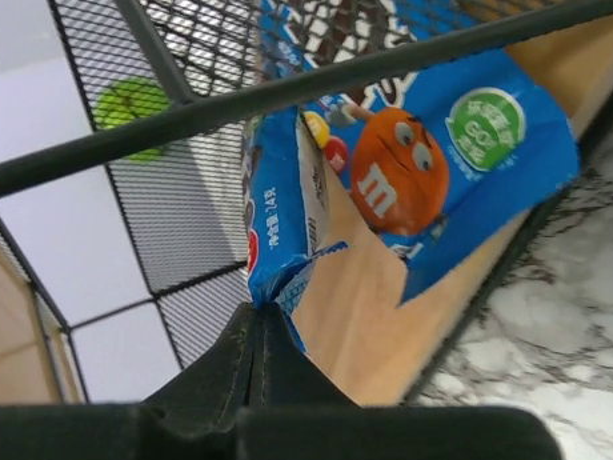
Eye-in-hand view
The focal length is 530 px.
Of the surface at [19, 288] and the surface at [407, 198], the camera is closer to the surface at [407, 198].
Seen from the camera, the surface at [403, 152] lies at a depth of 127 mm.
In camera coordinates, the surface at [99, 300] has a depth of 515 mm.
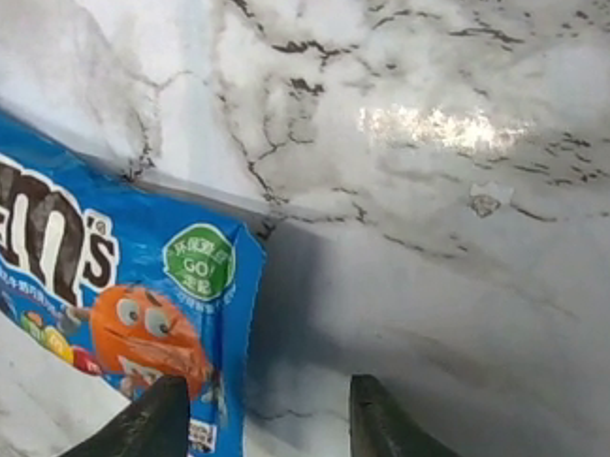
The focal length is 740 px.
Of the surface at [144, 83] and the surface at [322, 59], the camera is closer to the surface at [322, 59].
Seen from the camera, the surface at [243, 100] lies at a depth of 141 mm.
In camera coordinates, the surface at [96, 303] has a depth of 166 mm.
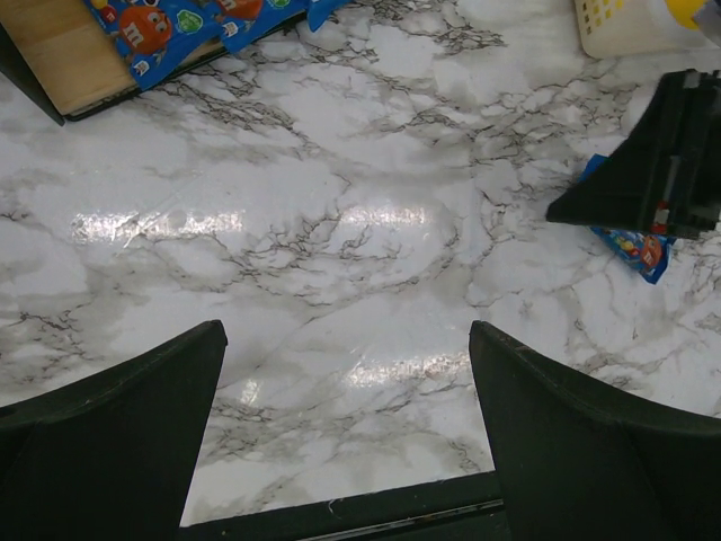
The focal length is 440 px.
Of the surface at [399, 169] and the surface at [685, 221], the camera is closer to the surface at [685, 221].
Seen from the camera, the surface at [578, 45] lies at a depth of 408 mm.
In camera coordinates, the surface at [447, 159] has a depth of 372 mm.
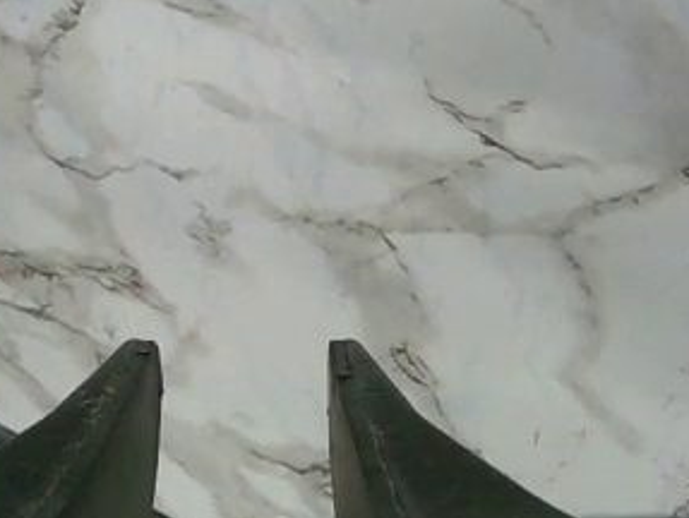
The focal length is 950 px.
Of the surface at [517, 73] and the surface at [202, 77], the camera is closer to the surface at [517, 73].
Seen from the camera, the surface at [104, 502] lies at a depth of 100 mm.
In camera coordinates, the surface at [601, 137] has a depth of 173 mm.
